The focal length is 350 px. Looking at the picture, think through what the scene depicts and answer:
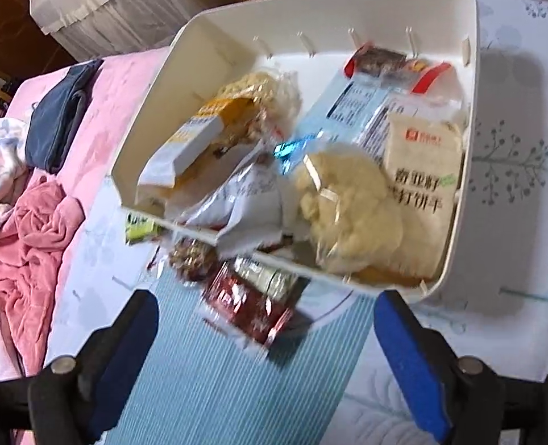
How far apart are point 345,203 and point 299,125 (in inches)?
5.08

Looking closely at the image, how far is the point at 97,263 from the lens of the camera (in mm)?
439

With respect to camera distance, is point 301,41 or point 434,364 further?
point 301,41

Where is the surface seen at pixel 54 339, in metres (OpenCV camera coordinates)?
(-0.341, 0.189, 0.446)

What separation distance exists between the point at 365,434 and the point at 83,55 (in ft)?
8.512

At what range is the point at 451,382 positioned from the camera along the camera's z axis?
70mm

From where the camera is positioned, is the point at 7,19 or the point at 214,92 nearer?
the point at 214,92

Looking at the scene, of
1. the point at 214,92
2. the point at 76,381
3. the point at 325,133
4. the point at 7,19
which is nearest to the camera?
the point at 76,381

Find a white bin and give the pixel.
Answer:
(472,49)

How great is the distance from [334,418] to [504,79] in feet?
1.075

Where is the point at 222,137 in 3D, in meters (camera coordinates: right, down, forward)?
(-0.047, -0.078, 0.310)

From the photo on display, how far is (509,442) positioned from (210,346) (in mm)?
276

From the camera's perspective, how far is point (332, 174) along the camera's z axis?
8.53 inches

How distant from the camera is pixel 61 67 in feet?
8.949

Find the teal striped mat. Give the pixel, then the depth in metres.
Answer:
(231, 402), 0.287 metres

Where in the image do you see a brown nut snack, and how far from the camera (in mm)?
(194, 260), 320 mm

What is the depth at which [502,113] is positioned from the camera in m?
0.244

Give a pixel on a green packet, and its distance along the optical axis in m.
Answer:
[142,231], 0.384 m

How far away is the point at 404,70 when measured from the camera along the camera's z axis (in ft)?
0.856

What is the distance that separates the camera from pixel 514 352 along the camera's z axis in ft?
0.636

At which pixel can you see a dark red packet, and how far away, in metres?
[250,305], 0.283 metres

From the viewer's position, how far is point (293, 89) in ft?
1.176
